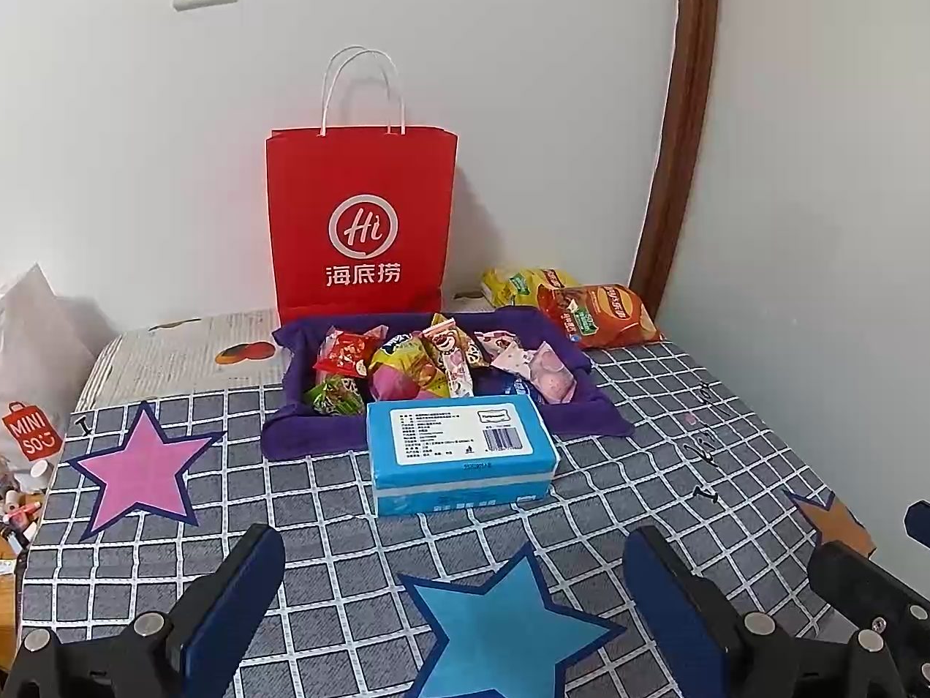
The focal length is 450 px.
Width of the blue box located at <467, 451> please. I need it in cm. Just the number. 9.8
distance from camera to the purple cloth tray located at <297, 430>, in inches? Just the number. 15.8
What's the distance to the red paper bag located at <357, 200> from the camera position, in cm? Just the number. 48.0
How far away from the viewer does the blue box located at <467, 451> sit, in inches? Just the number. 14.4
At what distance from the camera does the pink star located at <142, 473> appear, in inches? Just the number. 14.4
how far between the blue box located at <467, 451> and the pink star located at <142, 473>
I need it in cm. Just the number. 32.2
